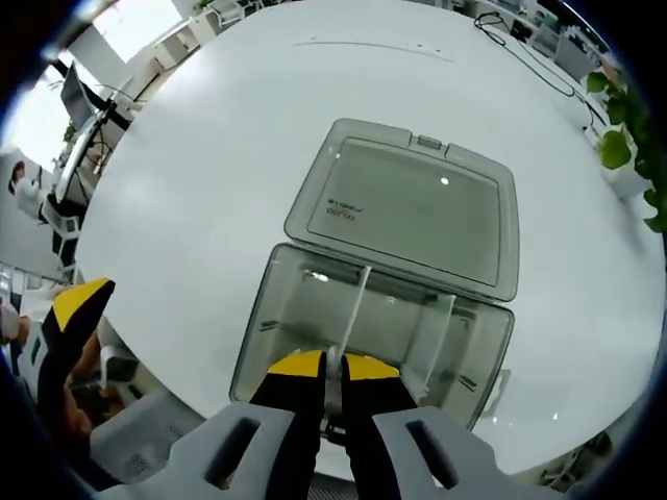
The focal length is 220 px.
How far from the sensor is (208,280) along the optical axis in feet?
0.596

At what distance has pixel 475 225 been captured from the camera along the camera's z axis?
135 millimetres

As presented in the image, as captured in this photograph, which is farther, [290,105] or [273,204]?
[290,105]

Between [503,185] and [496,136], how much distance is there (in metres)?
0.102

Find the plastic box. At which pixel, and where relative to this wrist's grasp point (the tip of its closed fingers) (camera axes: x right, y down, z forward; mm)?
[274,311], offset (-47, -21, 25)

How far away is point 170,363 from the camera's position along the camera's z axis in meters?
0.169

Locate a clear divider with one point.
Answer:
(356, 300)

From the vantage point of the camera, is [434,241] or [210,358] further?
[210,358]

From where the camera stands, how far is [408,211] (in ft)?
0.470

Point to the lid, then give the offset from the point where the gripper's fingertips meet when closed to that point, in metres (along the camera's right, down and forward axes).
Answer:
(418, 207), offset (0.055, -0.094, 0.018)

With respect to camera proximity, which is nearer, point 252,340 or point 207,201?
point 252,340

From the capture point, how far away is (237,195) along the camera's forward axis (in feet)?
0.646

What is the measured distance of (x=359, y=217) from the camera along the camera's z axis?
0.478ft

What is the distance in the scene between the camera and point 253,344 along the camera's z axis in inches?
4.98

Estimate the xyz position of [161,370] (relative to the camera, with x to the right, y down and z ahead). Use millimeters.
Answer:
(-200, 134, 169)

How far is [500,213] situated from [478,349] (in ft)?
0.340

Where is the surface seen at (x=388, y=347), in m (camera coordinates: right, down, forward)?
(0.040, 0.069, 0.150)

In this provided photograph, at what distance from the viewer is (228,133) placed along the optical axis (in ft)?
0.727

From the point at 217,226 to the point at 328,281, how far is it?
0.403 ft
